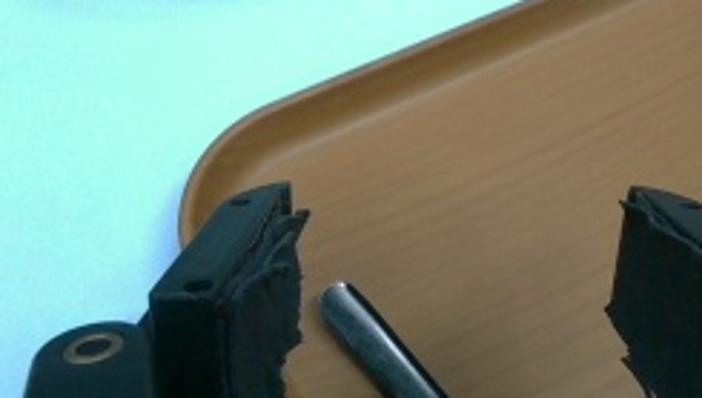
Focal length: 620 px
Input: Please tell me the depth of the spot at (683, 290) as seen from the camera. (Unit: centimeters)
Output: Around 7.9 centimeters
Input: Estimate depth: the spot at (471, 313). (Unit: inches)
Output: Around 5.4 inches
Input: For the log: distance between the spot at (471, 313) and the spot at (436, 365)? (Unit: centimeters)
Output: Around 1.4 centimeters
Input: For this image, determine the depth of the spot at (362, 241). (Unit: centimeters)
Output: Around 14.9 centimeters
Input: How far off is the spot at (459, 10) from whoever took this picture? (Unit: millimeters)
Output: Around 198 millimeters
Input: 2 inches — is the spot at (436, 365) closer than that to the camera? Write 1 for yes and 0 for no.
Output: 0
